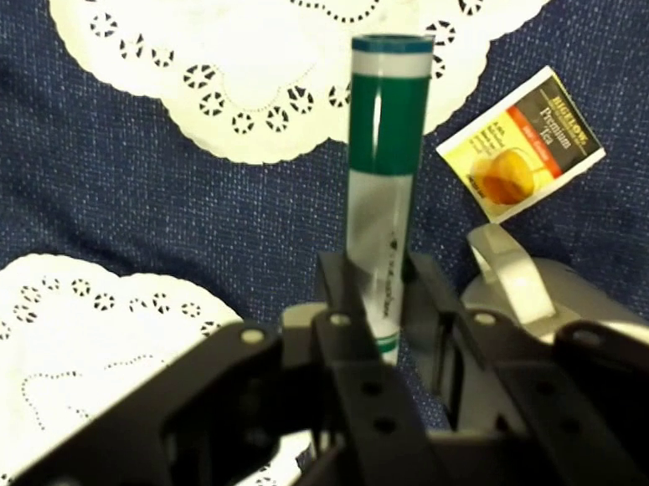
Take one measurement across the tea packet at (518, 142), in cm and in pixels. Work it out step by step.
Actual span ~ 5.6 cm
Edge pixels: (492, 107), (555, 191)
Apparent span = sqrt((555 - 492)**2 + (191 - 107)**2) = 105 px
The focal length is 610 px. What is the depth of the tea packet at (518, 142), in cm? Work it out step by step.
Distance = focal length * actual span / apparent span = 610 * 5.6 / 105 = 32.5 cm
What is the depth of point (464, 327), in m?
0.12
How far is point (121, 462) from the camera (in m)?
0.09
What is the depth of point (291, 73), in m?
0.30
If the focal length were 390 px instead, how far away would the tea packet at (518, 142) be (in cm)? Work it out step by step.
Distance = focal length * actual span / apparent span = 390 * 5.6 / 105 = 20.8 cm
